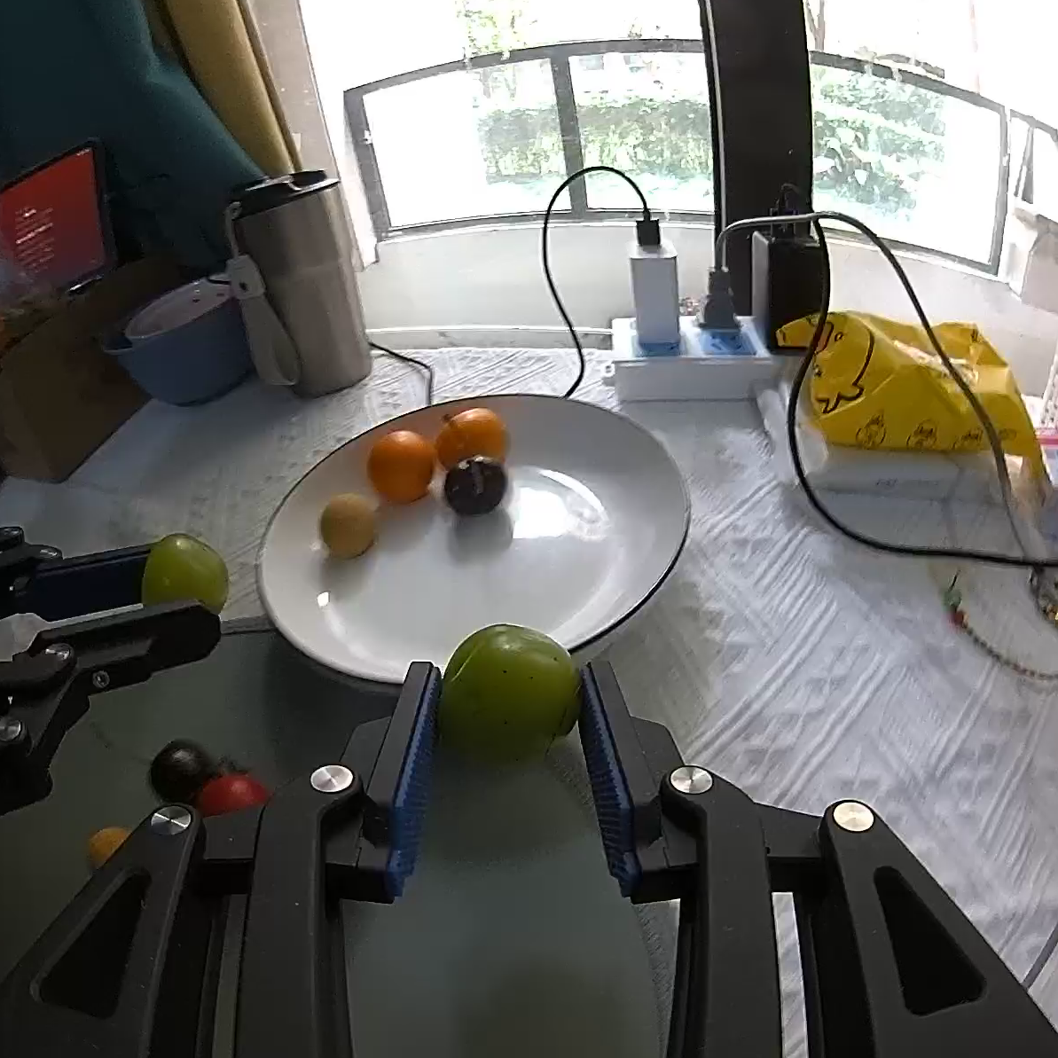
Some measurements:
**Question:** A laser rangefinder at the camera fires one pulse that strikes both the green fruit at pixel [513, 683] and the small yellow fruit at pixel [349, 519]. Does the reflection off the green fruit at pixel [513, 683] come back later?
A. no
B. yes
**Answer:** A

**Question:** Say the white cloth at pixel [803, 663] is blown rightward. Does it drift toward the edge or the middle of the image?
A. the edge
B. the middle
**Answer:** A

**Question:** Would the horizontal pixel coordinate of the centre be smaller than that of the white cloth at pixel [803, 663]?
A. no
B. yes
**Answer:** B

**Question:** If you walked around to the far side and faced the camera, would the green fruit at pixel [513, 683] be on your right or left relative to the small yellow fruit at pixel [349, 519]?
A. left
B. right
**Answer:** A

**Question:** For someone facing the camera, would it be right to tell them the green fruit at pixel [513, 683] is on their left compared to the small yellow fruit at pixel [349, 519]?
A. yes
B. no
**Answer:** A

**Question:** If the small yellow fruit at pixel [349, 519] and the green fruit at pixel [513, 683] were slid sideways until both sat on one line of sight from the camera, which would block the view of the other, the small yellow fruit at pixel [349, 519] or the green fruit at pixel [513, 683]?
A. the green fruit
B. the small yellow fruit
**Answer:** A

